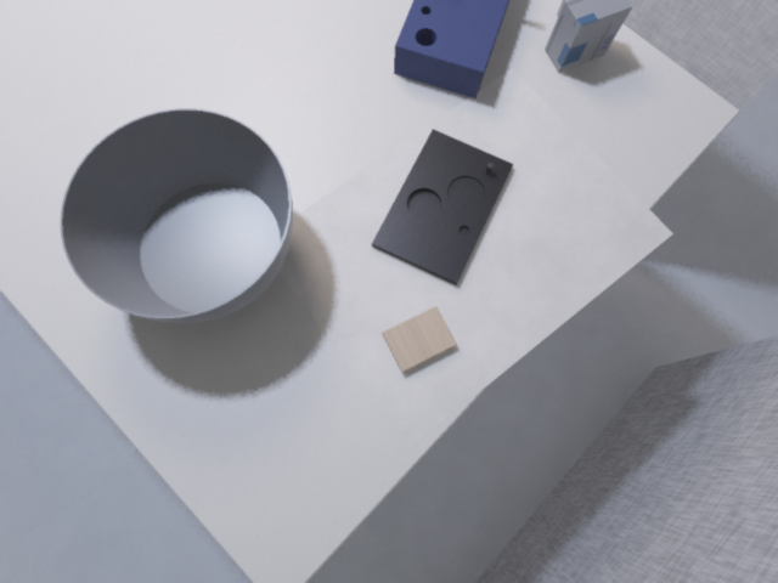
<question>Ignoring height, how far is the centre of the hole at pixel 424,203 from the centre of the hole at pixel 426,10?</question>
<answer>~9.3 inches</answer>
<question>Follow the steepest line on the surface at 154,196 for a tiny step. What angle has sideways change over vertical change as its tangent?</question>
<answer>~23 deg</answer>
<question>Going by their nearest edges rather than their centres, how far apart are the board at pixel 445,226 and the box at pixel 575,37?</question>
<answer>~6.0 inches</answer>
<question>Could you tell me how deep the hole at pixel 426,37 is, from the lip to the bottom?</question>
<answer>~0.9 inches</answer>
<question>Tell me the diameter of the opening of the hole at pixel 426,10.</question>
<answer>~0.5 inches</answer>
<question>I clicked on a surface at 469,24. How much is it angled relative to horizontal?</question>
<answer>~0 deg</answer>
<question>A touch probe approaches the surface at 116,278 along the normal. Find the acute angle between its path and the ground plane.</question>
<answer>~17 deg</answer>
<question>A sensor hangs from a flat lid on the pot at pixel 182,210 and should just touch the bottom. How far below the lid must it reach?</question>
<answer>~4.1 inches</answer>
